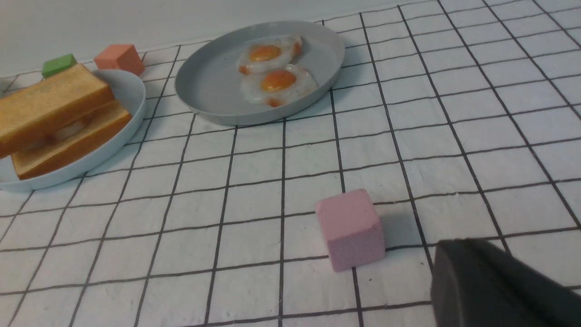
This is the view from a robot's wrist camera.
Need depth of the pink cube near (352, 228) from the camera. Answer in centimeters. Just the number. 25.0
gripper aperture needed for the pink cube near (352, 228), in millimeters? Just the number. 35
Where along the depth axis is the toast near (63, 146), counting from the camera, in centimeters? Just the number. 39.7
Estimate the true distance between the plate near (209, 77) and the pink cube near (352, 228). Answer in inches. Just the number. 11.7
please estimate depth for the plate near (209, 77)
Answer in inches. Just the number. 18.7
